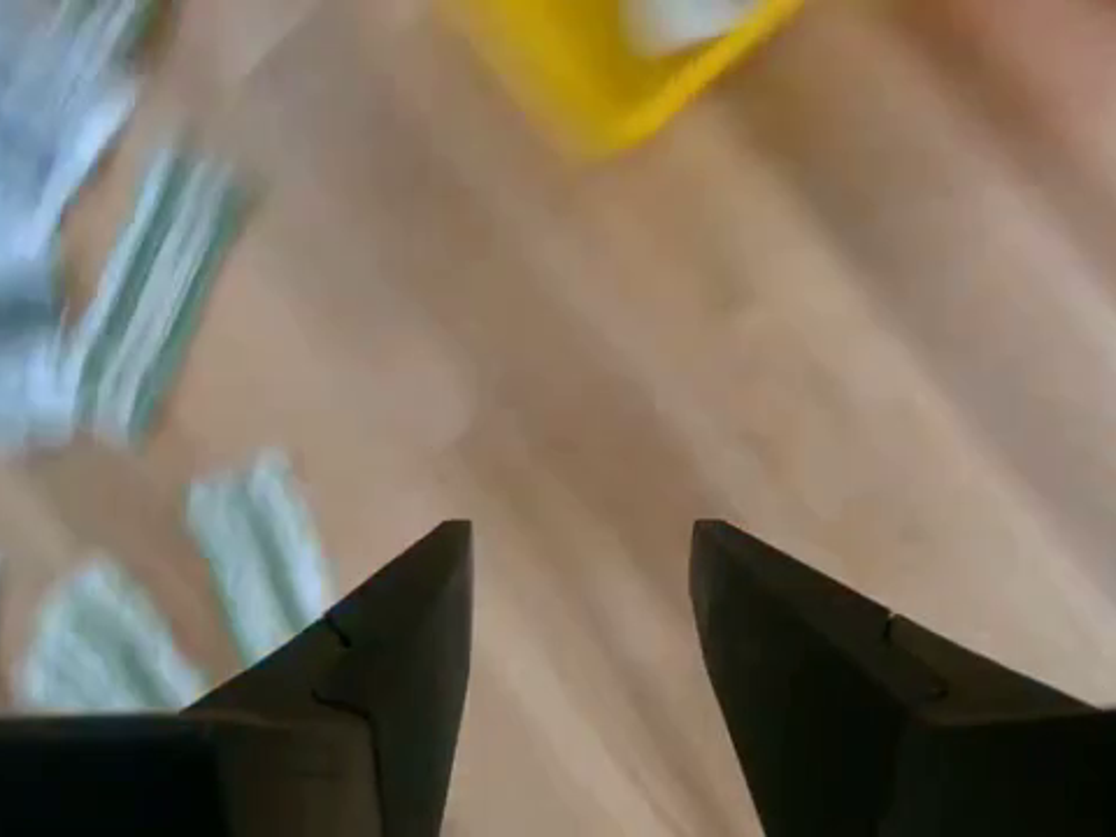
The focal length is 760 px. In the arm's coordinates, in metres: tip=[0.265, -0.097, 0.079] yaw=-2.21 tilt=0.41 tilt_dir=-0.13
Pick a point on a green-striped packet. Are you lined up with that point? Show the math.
Green-striped packet: at (252, 524)
Spot straight below the gripper: (631, 488)
Offset right in the picture ≈ -0.106 m
Offset up in the picture ≈ -0.012 m
Picture right, in the arm's axes = (cos(yaw), sin(yaw)) = (cos(-2.21), sin(-2.21)) = (-0.597, -0.803)
Picture up, in the arm's axes = (-sin(yaw), cos(yaw)) = (0.803, -0.597)
Move = offset right * picture right + offset up * picture up = -0.106 * (-0.597, -0.803) + (-0.012) * (0.803, -0.597) = (0.054, 0.092) m
Target = tip + move = (0.265, -0.097) + (0.054, 0.092) = (0.319, -0.005) m
Distance to move = sqrt(0.054^2 + 0.092^2) = 0.107 m
Lined up (within 0.02 m)? 0.107 >= 0.02, so no
